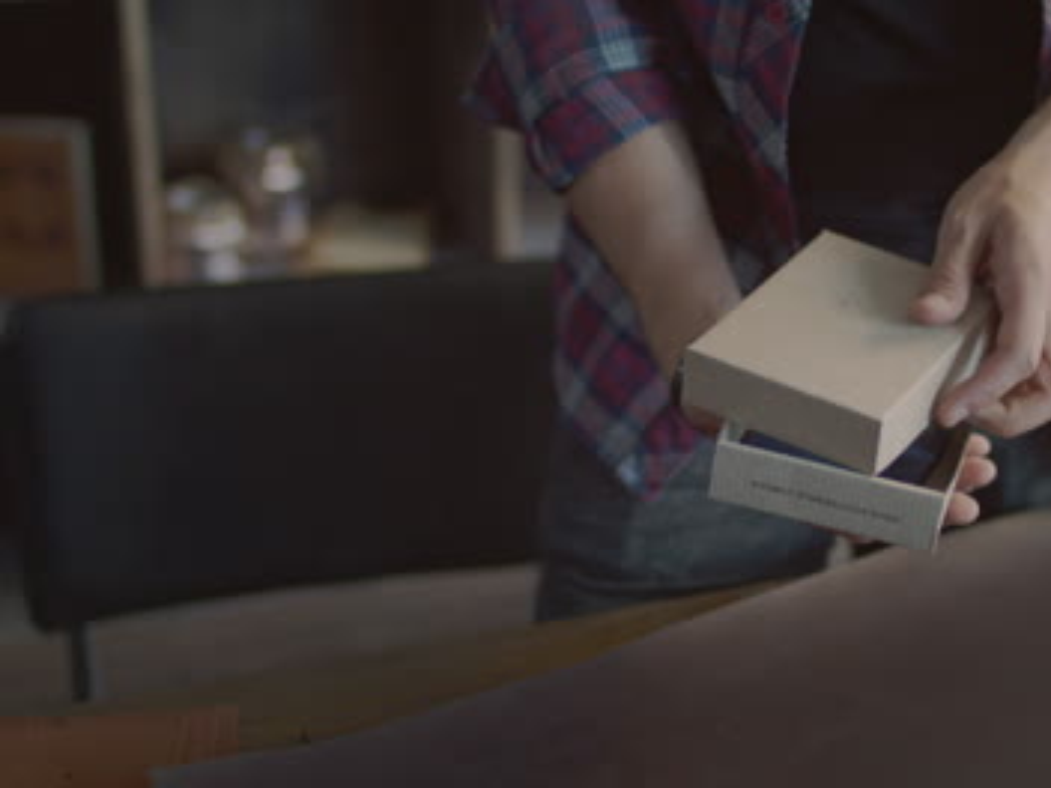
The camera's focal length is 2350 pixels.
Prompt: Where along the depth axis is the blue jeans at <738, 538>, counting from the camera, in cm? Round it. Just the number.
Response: 161

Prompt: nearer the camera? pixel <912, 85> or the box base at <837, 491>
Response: box base at <837, 491>

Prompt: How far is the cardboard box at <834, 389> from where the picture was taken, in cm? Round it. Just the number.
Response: 124

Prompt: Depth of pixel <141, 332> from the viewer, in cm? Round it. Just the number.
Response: 181

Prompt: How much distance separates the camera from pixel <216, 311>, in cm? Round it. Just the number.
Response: 183

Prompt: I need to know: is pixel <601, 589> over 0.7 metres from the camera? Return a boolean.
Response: True

